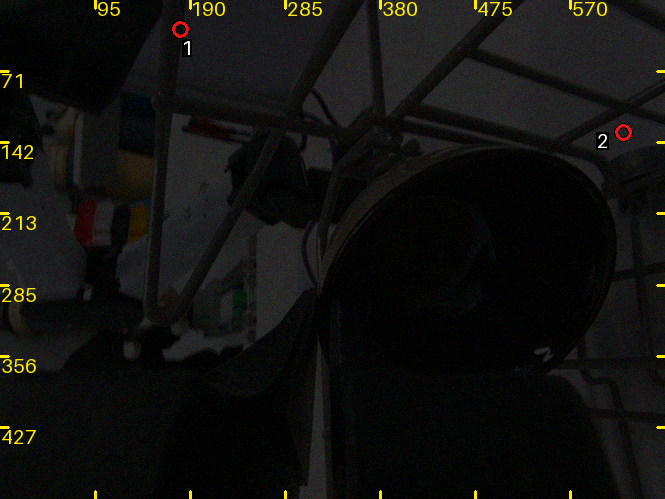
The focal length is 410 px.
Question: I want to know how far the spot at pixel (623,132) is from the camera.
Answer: The depth of the spot at pixel (623,132) is 0.225 m.

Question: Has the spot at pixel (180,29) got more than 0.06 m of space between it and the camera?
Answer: yes

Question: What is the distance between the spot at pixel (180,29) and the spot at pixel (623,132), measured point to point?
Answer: The direct distance between the spot at pixel (180,29) and the spot at pixel (623,132) works out to 0.236 m.

